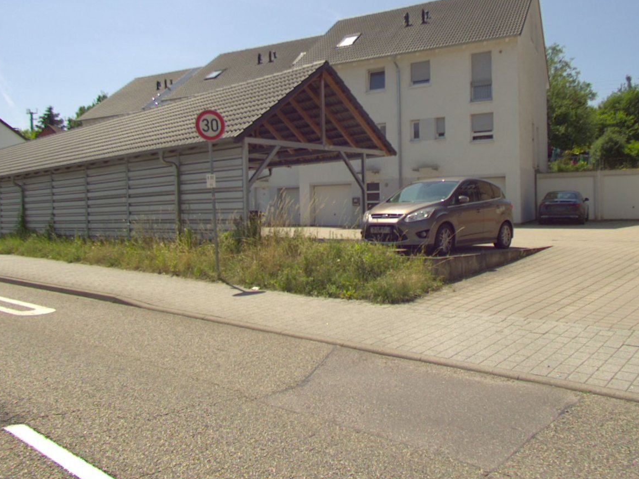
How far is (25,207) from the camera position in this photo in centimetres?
2183

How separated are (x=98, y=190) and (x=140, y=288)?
8888 mm

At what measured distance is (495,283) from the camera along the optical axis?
9136 mm

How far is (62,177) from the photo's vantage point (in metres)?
19.5

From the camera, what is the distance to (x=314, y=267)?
947cm

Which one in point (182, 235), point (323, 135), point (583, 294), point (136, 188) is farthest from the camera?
point (323, 135)

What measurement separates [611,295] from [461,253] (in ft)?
10.0

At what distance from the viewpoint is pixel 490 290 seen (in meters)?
8.69

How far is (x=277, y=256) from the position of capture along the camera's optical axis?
10365 millimetres

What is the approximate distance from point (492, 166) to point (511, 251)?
1421cm

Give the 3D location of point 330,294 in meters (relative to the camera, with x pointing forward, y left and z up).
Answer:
(8.99, -0.17, -0.87)

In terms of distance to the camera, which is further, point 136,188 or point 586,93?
point 586,93

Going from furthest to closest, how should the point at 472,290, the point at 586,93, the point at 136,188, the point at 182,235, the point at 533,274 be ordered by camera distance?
the point at 586,93
the point at 136,188
the point at 182,235
the point at 533,274
the point at 472,290

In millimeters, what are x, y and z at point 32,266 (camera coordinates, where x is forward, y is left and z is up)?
(14929, 7731, -687)

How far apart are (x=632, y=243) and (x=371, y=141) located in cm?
755

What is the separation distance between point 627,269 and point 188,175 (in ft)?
33.1

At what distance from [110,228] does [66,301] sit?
7.88 meters

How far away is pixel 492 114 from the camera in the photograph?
24.8 meters

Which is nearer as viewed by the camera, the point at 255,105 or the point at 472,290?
the point at 472,290

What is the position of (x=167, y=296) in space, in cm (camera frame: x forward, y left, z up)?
(953, 260, -95)

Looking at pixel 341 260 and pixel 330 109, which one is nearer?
pixel 341 260

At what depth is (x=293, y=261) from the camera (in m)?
9.96

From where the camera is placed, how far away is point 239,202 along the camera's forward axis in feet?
42.3
